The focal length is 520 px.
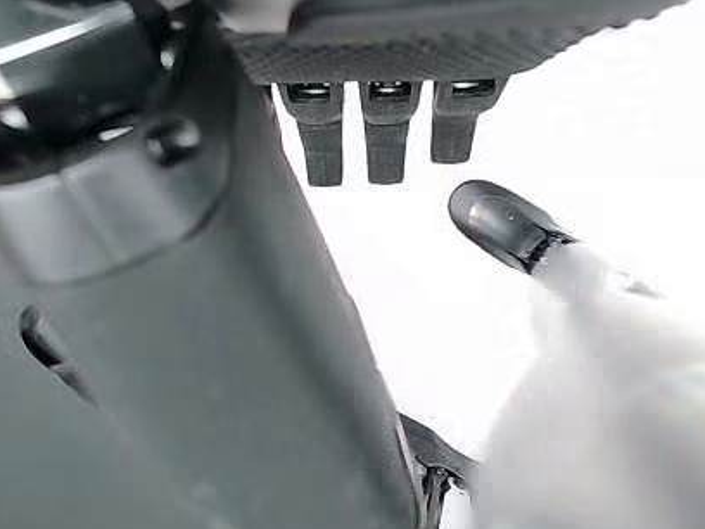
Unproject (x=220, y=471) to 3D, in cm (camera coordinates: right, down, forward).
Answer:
(-2.0, 3.1, 8.1)

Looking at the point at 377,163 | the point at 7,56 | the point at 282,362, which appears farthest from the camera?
the point at 377,163

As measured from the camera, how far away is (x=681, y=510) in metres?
0.157

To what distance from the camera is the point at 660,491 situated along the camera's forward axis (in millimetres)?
167

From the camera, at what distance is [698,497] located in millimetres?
159

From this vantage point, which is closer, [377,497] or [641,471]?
[377,497]

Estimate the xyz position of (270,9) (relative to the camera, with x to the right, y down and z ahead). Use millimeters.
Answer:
(-11, -33, 64)

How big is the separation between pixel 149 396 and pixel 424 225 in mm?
544

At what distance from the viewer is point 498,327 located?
0.592 meters

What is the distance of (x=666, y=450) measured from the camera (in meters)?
0.180

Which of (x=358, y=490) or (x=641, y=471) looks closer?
(x=358, y=490)

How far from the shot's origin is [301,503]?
3.55 inches

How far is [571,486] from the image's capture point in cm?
18.9

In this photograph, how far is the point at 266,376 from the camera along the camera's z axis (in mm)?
76

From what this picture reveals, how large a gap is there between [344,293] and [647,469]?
14.3cm

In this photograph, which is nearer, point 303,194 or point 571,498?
point 303,194

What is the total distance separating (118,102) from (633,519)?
18.0cm

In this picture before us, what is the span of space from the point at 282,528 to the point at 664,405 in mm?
164

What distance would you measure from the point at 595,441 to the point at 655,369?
47 mm

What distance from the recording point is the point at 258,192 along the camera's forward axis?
0.068 meters

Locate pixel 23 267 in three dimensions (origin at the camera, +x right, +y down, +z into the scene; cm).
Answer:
(-4.0, 0.0, 6.0)

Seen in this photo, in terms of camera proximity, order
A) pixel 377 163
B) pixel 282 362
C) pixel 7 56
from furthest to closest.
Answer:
pixel 377 163 > pixel 282 362 > pixel 7 56

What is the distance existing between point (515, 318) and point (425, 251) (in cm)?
12.2
